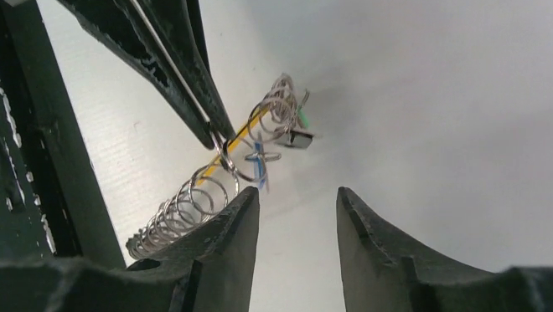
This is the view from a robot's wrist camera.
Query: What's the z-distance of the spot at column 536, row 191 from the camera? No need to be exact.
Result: 256 millimetres
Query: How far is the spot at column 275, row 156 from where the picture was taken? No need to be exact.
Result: 263 millimetres
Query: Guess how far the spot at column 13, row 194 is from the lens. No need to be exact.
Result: 263 millimetres
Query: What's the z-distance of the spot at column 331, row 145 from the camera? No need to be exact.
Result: 264 millimetres
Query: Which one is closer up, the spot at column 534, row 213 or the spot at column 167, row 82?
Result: the spot at column 167, row 82
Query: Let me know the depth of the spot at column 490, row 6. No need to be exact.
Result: 276 millimetres
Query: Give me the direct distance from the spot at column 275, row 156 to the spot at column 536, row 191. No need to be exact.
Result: 198 millimetres
